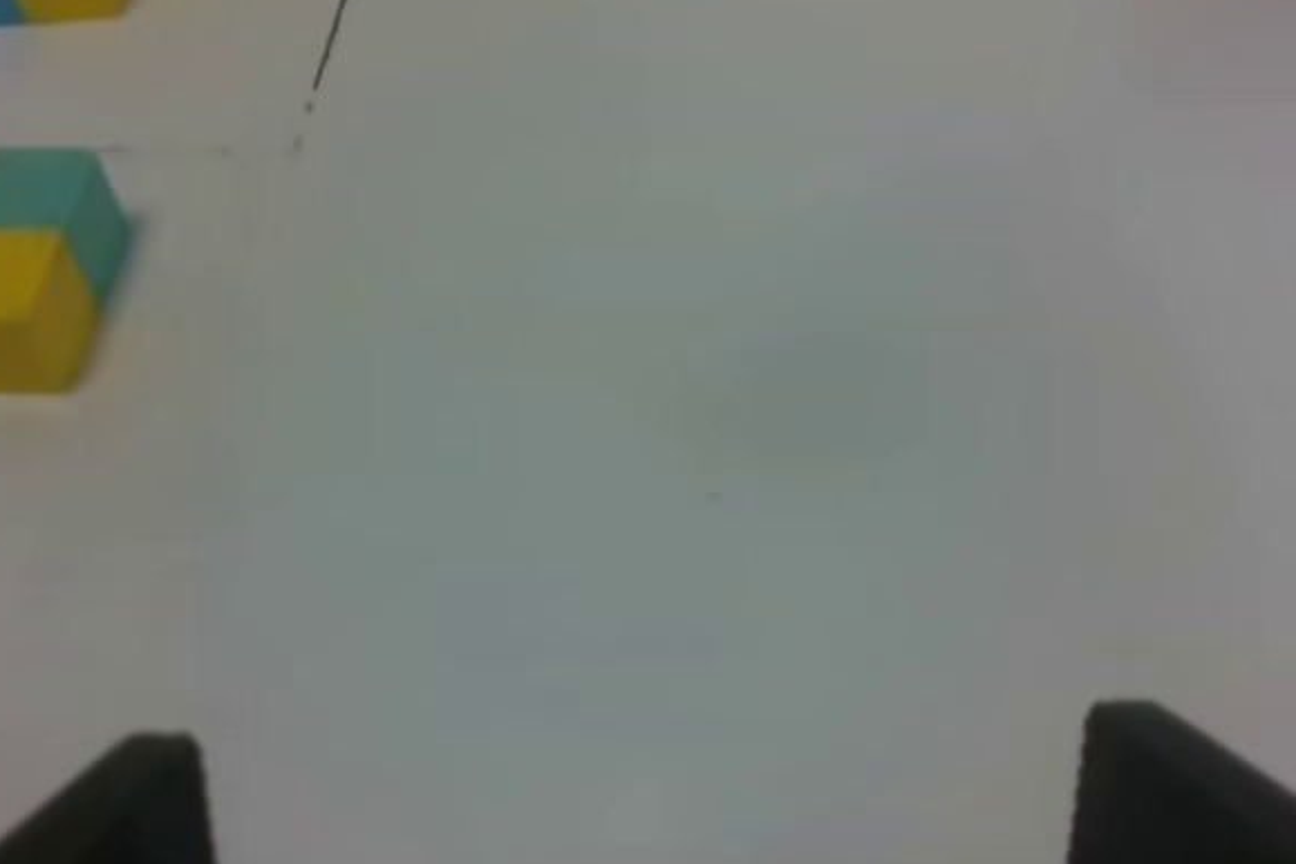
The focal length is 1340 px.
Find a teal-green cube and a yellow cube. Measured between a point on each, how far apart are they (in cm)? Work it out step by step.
Teal-green cube: pixel (25, 186), depth ≈ 45.9 cm
Yellow cube: pixel (5, 314), depth ≈ 42.4 cm
Difference across the image ≈ 4.7 cm
Depth difference = 45.9 − 42.4 = 3.5 cm
Distance = √(difference across the image² + depth difference²) = √(4.7² + 3.5²) = 5.9 cm
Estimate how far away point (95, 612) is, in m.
0.399
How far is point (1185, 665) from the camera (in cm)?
36.7
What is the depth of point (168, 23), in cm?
57.0
